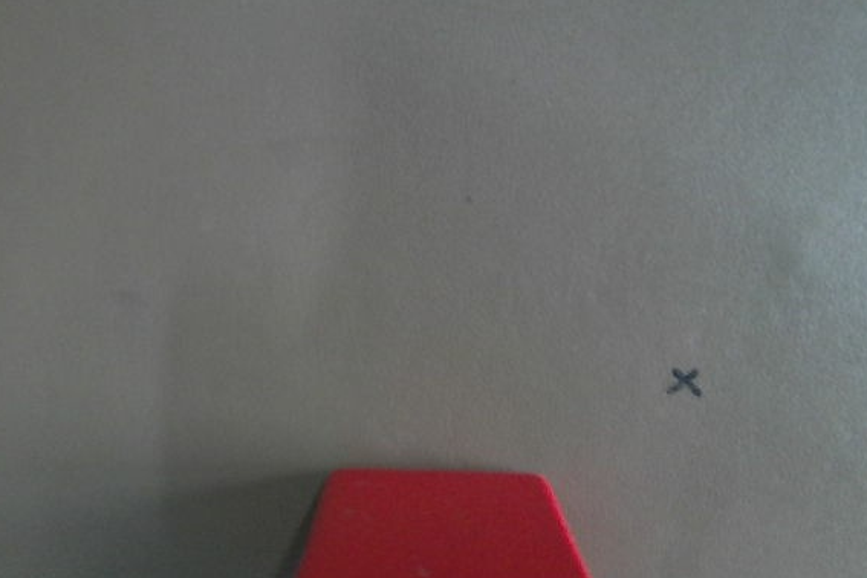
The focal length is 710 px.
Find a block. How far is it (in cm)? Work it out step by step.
Pixel: (419, 557)
Opposite edges: (305, 555), (578, 555)
Size in the image = 578 − 305 = 273 px
Actual size ≈ 4.8 cm
Distance from the camera = focal length × actual size / size in the image = 710 × 4.8 / 273 = 12.5 cm
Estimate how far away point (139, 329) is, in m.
0.161
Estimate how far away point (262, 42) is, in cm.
15.3
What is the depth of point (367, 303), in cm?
16.1
